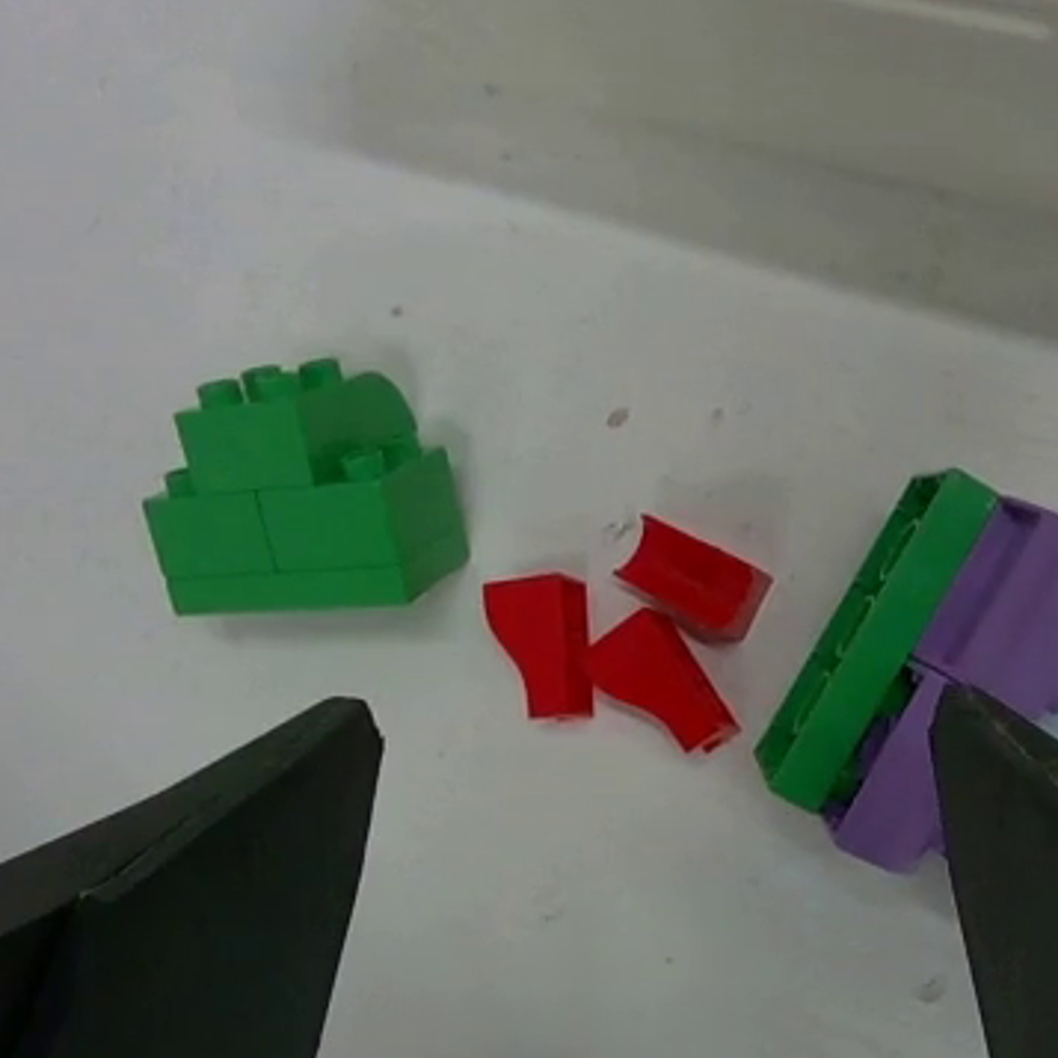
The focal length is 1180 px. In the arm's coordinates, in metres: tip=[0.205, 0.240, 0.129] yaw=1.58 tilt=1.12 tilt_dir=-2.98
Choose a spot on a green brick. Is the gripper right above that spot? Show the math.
Green brick: pixel (914, 558)
Spot straight below the gripper: (770, 747)
Error right in the picture ≈ 0.027 m
Error up in the picture ≈ 0.030 m
Picture right, in the arm's axes = (cos(yaw), sin(yaw)) = (cos(1.58), sin(1.58)) = (-0.009, 1.000)
Picture up, in the arm's axes = (-sin(yaw), cos(yaw)) = (-1.000, -0.009)
Move = error right × picture right + error up × picture up = 0.027 × (-0.009, 1.000) + 0.030 × (-1.000, -0.009) = (-0.030, 0.027) m
Target = tip + move = (0.205, 0.240) + (-0.030, 0.027) = (0.175, 0.267) m
Distance to move = √((-0.030)² + 0.027²) = 0.040 m
Lined up (within 0.02 m)? 0.040 ≥ 0.02, so no
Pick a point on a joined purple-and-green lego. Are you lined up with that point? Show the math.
Joined purple-and-green lego: pixel (1038, 623)
Spot straight below the gripper: (770, 747)
Error right in the picture ≈ 0.046 m
Error up in the picture ≈ 0.017 m
Picture right, in the arm's axes = (cos(yaw), sin(yaw)) = (cos(1.58), sin(1.58)) = (-0.009, 1.000)
Picture up, in the arm's axes = (-sin(yaw), cos(yaw)) = (-1.000, -0.009)
Move = error right × picture right + error up × picture up = 0.046 × (-0.009, 1.000) + 0.017 × (-1.000, -0.009) = (-0.017, 0.046) m
Target = tip + move = (0.205, 0.240) + (-0.017, 0.046) = (0.188, 0.286) m
Distance to move = √((-0.017)² + 0.046²) = 0.049 m
Lined up (within 0.02 m)? 0.049 ≥ 0.02, so no
